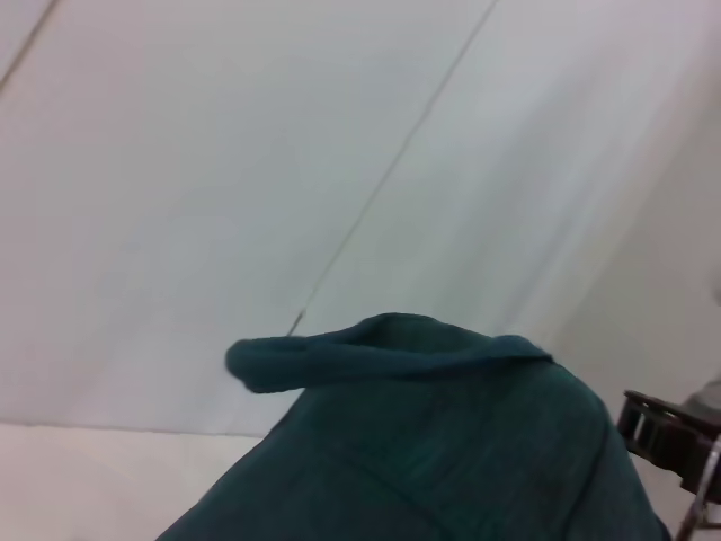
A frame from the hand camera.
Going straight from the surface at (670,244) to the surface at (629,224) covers 0.11 meters.
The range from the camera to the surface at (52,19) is 0.37 meters.
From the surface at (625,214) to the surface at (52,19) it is 1.45 meters.
